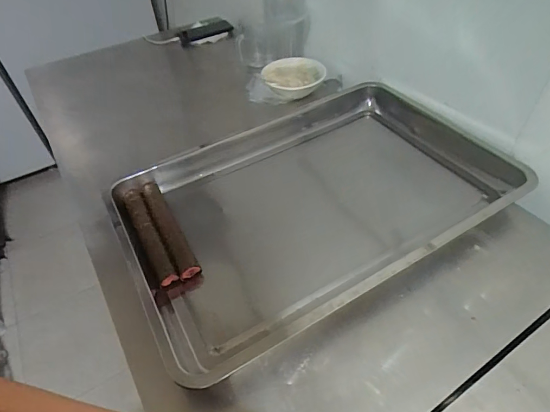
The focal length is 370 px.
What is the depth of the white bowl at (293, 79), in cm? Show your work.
Opposite edges: (265, 84), (326, 69)
Real size: about 13.5 cm
Size in the image = sqrt((326 - 265)^2 + (84 - 69)^2) = 63 px
Distance = focal length * real size / size in the image = 370 * 13.5 / 63 = 79.3 cm
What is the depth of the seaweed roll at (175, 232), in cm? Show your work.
Opposite edges: (147, 182), (193, 277)
Real size: about 16.3 cm
Size in the image = sqrt((193 - 147)^2 + (277 - 182)^2) = 106 px
Distance = focal length * real size / size in the image = 370 * 16.3 / 106 = 56.9 cm
